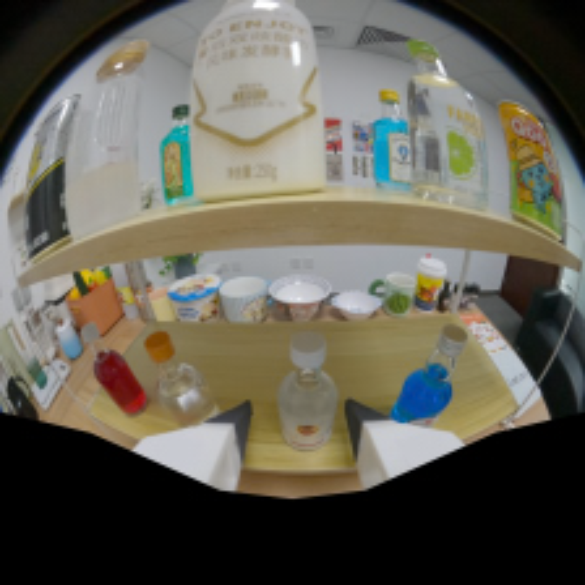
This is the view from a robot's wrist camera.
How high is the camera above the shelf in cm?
17.3
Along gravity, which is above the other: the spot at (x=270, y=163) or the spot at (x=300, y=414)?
spot at (x=270, y=163)
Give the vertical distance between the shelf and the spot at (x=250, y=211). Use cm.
16.8
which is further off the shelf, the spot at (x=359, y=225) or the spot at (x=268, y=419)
spot at (x=359, y=225)
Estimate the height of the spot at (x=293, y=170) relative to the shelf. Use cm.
17.8
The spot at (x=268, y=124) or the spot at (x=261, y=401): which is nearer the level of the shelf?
spot at (x=261, y=401)
